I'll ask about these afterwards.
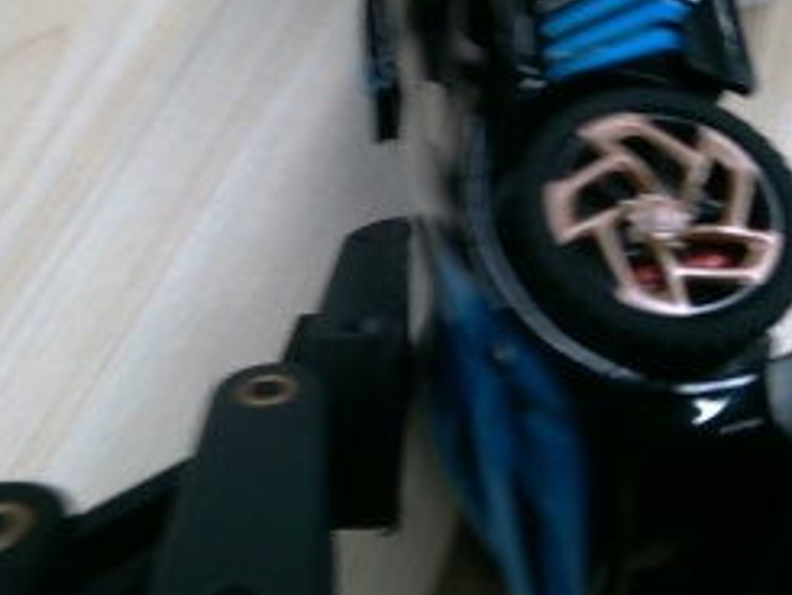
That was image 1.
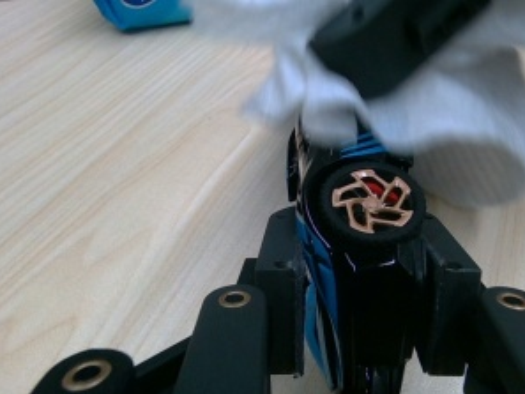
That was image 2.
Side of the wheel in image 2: right.
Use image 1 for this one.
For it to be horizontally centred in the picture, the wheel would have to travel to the left.
